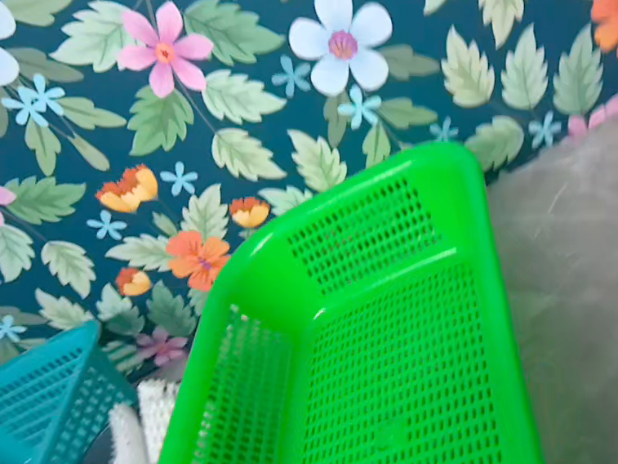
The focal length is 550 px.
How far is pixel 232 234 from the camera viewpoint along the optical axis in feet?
1.931

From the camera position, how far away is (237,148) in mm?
527

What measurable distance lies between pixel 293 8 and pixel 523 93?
0.686 ft

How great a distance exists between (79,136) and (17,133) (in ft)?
0.161

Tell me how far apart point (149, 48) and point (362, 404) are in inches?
12.46

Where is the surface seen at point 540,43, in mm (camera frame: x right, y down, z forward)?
(200, -151, 447)

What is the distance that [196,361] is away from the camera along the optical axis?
45.9 cm

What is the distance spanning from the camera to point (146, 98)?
0.505 meters

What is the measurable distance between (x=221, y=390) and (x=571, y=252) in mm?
297

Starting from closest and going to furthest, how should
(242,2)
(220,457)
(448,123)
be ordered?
(220,457)
(242,2)
(448,123)

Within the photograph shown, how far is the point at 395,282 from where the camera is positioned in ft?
1.662

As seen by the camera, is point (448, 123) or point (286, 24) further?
point (448, 123)

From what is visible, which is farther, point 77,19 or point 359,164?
point 359,164

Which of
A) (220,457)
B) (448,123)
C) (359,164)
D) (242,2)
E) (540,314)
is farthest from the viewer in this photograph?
(359,164)

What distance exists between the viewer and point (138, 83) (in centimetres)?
49.7

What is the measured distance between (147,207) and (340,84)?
225 mm

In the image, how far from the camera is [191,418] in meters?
0.422

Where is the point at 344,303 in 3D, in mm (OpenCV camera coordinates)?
(40, 65, 533)

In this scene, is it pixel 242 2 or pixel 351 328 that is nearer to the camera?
pixel 242 2

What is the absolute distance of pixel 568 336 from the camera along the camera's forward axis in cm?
36.7

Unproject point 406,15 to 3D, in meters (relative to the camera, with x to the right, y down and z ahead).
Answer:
(0.083, -0.162, 0.444)

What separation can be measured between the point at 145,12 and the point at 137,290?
0.291 meters

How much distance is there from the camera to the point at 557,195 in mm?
457
